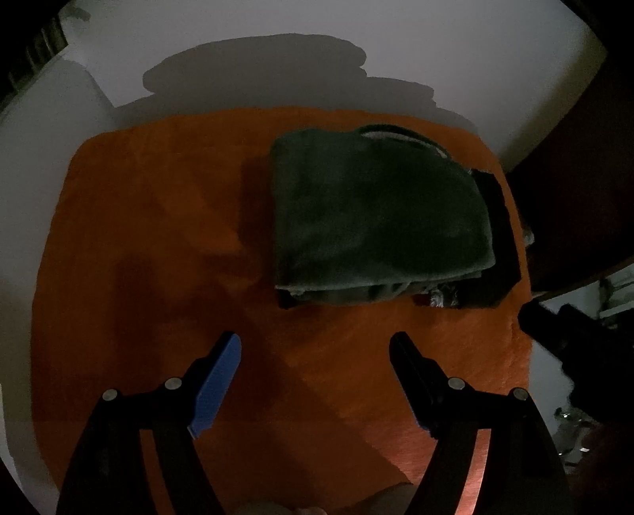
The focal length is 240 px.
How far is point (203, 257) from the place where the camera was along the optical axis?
0.435 metres

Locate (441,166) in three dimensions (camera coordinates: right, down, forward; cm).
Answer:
(21.4, -17.1, 34.7)

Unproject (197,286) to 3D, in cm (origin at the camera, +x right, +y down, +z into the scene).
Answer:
(-22.0, 3.5, 42.1)

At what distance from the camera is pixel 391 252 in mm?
317

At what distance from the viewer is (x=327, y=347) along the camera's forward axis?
0.410 metres

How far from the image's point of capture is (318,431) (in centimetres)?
36.8

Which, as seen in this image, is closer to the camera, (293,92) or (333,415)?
(333,415)

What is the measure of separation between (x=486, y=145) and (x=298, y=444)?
103.3 centimetres

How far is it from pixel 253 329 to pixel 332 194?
26.0 centimetres

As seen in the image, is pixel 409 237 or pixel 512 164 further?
pixel 512 164

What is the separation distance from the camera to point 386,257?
31.7 cm

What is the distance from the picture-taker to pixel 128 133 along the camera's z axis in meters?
0.516

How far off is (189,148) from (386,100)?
0.627m

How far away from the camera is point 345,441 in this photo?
363 millimetres

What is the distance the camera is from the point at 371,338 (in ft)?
1.372

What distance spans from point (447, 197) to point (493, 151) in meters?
0.823

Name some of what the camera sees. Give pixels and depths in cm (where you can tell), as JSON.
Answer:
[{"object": "pale wall", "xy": [317, 23]}, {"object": "black garment", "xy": [497, 237], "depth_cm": 43.4}, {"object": "orange cloth", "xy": [166, 237], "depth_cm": 43.9}, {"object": "folded dark green garment", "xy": [380, 214], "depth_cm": 32.3}]

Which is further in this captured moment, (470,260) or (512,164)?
(512,164)
